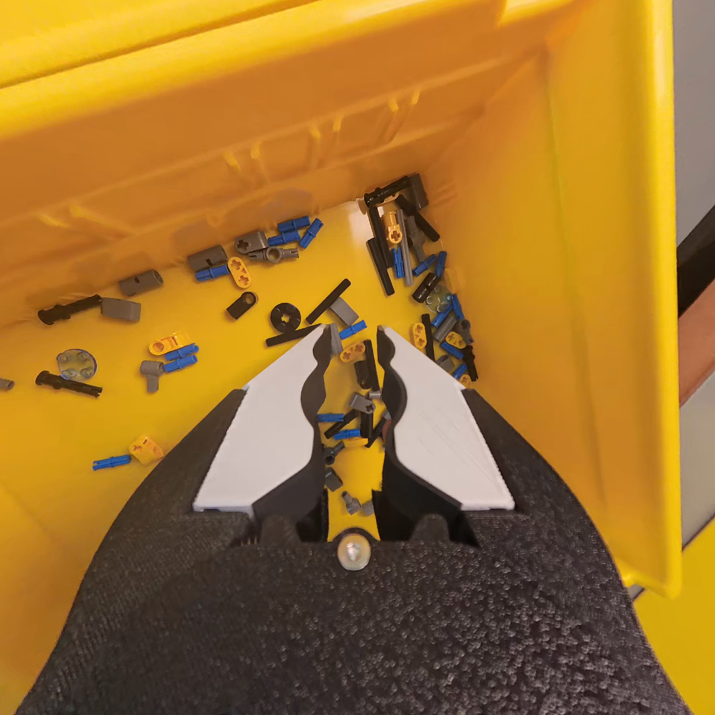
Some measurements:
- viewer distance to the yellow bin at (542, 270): 11.6 cm.
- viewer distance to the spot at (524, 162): 10.5 cm.
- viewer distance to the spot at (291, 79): 6.1 cm.
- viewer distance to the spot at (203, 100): 5.8 cm.
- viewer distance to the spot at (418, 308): 17.5 cm.
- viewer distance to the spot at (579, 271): 10.3 cm.
